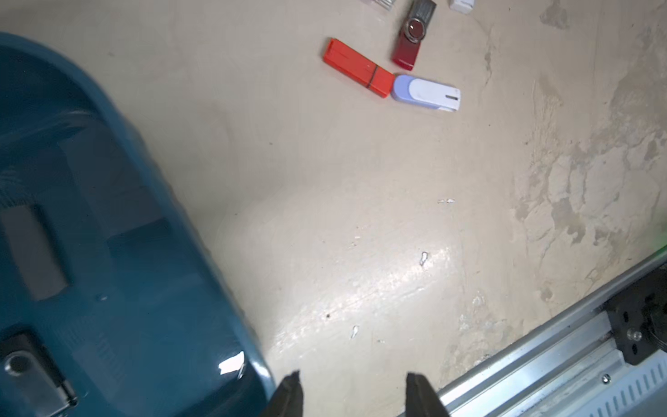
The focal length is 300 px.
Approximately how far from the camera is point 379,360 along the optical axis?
247mm

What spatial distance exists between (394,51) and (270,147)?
4.82 inches

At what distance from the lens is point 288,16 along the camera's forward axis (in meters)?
0.230

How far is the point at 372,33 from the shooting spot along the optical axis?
0.241 m

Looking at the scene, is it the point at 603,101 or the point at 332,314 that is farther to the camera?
the point at 603,101

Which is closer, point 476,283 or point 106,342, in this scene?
point 106,342

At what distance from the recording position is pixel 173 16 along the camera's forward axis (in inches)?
8.55

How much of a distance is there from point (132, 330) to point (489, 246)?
0.928 ft

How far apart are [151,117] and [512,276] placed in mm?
315

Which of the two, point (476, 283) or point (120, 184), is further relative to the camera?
point (476, 283)

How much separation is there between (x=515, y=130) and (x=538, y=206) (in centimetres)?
7.1

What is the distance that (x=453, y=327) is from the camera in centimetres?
26.0

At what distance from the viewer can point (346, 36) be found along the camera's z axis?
237mm

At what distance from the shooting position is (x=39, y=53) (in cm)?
14.6

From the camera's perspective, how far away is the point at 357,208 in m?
0.242

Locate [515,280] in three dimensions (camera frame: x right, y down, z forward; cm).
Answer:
(17.2, 6.4, 27.0)

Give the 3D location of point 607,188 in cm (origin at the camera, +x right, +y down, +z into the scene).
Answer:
(28.1, -1.9, 28.7)

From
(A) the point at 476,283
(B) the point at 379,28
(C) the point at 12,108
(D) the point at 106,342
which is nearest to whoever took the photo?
(C) the point at 12,108

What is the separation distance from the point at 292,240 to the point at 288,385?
0.492 feet

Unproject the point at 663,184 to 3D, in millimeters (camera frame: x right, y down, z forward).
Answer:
(360, -25, 301)

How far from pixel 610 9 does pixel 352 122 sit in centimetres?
28.9

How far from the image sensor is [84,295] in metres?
0.208

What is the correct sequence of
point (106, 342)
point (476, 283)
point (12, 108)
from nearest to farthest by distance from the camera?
1. point (12, 108)
2. point (106, 342)
3. point (476, 283)
